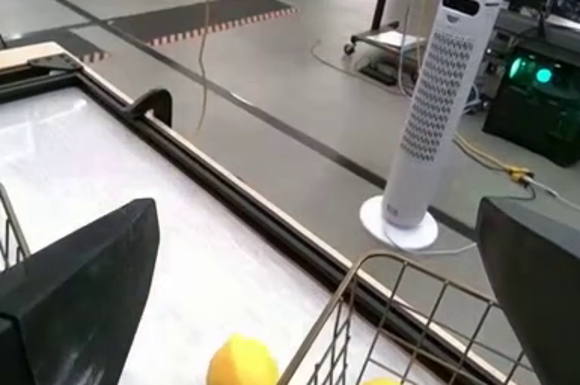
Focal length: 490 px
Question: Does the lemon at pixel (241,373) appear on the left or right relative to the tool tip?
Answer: left

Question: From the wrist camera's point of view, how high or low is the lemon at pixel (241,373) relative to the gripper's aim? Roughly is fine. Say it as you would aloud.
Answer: eight inches down

